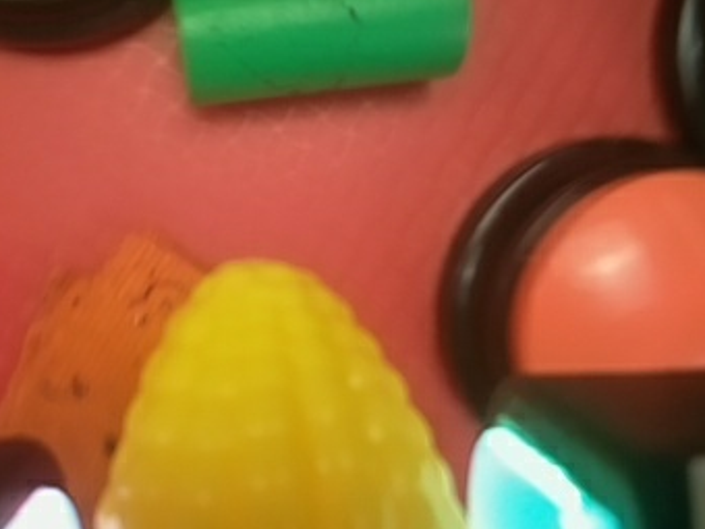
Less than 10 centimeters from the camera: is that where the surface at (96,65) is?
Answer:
No.
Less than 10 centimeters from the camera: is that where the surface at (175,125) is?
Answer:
No.
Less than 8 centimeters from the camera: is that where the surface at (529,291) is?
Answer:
No.
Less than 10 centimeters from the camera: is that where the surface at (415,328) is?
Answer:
No.
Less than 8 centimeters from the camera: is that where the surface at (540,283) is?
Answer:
No.
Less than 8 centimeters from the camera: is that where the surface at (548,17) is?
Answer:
No.
